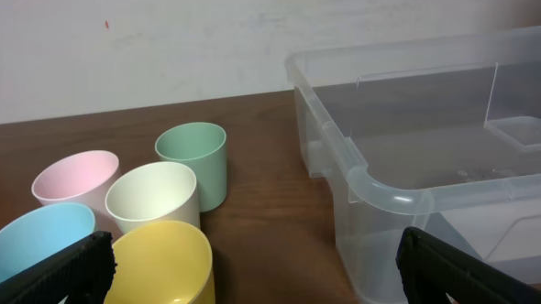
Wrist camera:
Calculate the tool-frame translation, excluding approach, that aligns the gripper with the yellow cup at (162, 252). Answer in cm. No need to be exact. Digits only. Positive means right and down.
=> [-7, 10]
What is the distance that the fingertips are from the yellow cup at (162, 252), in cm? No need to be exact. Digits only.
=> 16
